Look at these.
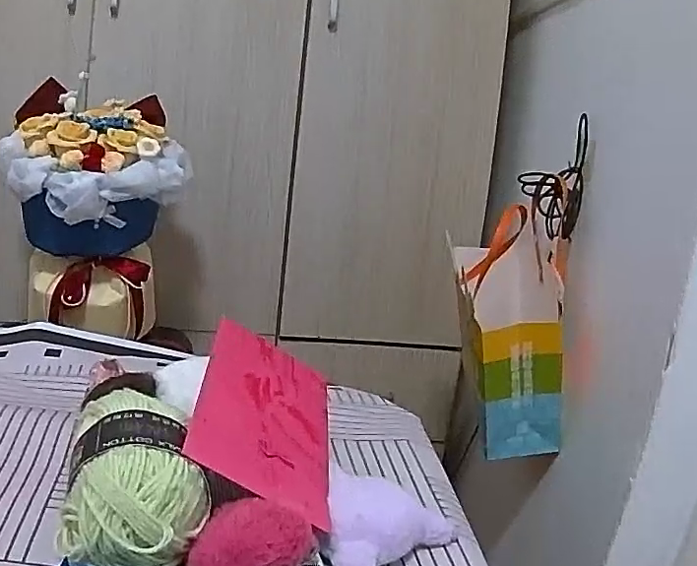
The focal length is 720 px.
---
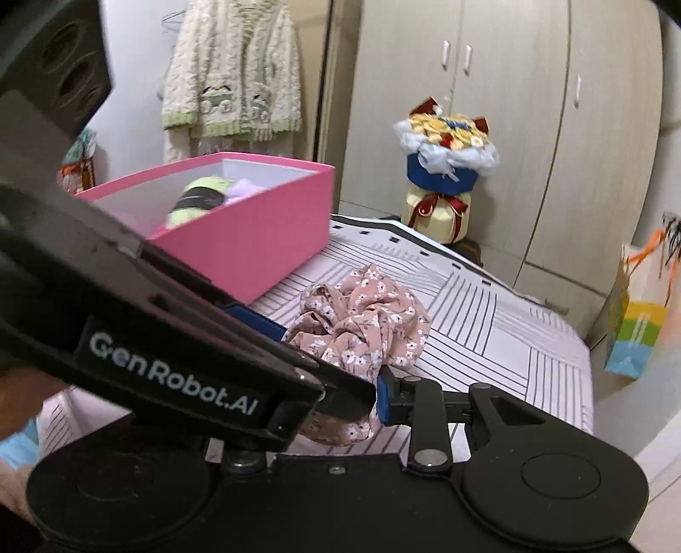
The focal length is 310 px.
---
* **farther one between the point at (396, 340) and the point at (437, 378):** The point at (437, 378).
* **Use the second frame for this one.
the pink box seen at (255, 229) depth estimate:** 27.3 centimeters.
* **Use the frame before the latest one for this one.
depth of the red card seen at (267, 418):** 42.0 centimeters.
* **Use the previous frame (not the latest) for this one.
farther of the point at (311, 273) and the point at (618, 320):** The point at (311, 273).
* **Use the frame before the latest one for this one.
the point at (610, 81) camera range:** 89.8 centimeters.
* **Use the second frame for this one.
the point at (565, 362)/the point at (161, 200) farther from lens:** The point at (161, 200).
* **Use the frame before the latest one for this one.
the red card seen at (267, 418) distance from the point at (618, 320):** 53.3 centimeters.
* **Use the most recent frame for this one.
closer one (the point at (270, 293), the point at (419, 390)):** The point at (419, 390).
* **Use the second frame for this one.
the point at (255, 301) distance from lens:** 32.1 centimeters.
